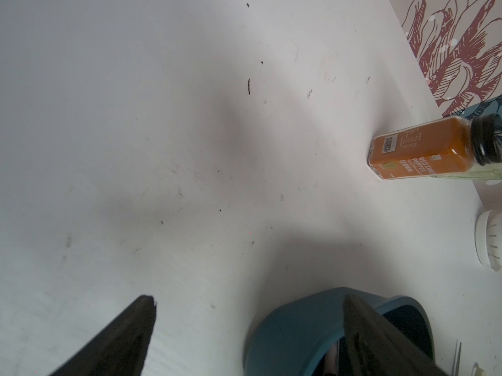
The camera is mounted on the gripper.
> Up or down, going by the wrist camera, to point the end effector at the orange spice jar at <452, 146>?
Up
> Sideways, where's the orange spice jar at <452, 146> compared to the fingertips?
19.1 centimeters to the right
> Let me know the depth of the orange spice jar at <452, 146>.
19.8 centimeters
